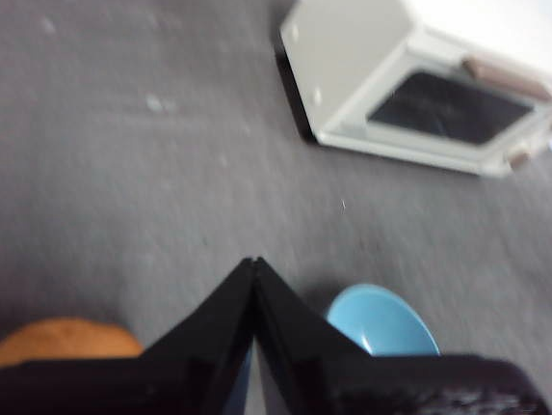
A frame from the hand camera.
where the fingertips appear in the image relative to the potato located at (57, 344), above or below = above
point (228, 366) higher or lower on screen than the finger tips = lower
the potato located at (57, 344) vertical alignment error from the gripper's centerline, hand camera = 4 in down
